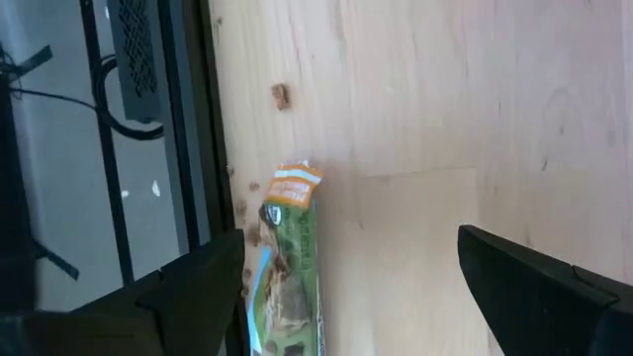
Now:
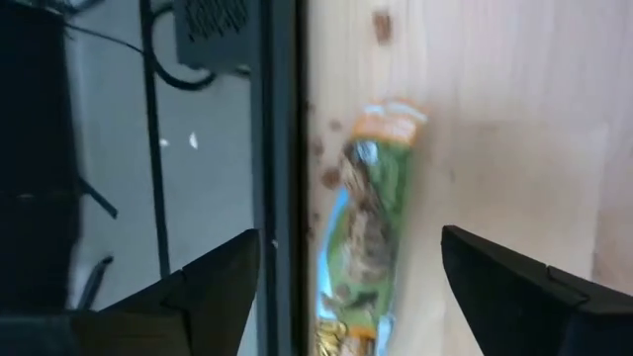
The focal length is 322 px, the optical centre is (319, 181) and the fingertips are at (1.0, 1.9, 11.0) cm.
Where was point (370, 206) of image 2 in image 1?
[282, 264]
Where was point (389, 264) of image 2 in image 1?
[309, 317]
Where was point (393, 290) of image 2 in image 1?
[318, 339]
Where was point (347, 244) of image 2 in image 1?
[268, 303]
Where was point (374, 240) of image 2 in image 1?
[290, 296]
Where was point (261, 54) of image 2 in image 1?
[172, 117]
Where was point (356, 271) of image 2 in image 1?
[279, 326]
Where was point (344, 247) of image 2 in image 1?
[266, 306]
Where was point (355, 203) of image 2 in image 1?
[272, 260]
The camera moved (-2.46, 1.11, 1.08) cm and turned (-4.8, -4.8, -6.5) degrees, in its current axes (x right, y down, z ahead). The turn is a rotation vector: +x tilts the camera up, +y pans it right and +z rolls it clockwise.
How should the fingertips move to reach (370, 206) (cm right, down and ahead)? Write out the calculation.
In image 1: (282, 264)
Lens distortion: small
With the camera's turn undone = (282, 264) rotated by (4.8, 4.8, 6.5) degrees = (302, 232)
Parallax in x = 302 − 370 = -68 px
Pixels from centre = 302 − 319 = -17 px
Depth = (focal length × move right − pixels from centre × move ahead) ÷ parallax = (322 × (-2.46) − (-17) × 1.08) ÷ (-68) = (-792.12 − (-18.36)) ÷ (-68) = -773.76 ÷ (-68) = 11.4 cm
Right of the camera = (x − centre x) × depth ÷ focal length = (370 − 319) × 11.4 ÷ 322 = 1.8 cm
Down from the camera = (y − centre y) × depth ÷ focal length = (206 − 181) × 11.4 ÷ 322 = 0.9 cm
Offset = (right, down, depth) − fingertips = (1.8, 0.9, 11.4) − (1.0, 1.9, 11.0) = (0.8, -1.0, 0.4) cm
Would the fingertips close on that exact spot? maybe
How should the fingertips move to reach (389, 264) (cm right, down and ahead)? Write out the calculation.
In image 1: (309, 317)
Lens distortion: small
With the camera's turn undone = (309, 317) rotated by (4.8, 4.8, 6.5) degrees = (322, 286)
Parallax in x = 322 − 389 = -67 px
Pixels from centre = 322 − 319 = 3 px
Depth = (focal length × move right − pixels from centre × move ahead) ÷ parallax = (322 × (-2.46) − 3 × 1.08) ÷ (-67) = (-792.12 − 3.24) ÷ (-67) = -795.36 ÷ (-67) = 11.9 cm
Right of the camera = (x − centre x) × depth ÷ focal length = (389 − 319) × 11.9 ÷ 322 = 2.6 cm
Down from the camera = (y − centre y) × depth ÷ focal length = (264 − 181) × 11.9 ÷ 322 = 3.1 cm
Offset = (right, down, depth) − fingertips = (2.6, 3.1, 11.9) − (1.0, 1.9, 11.0) = (1.6, 1.2, 0.9) cm
Would the fingertips close on that exact spot? maybe
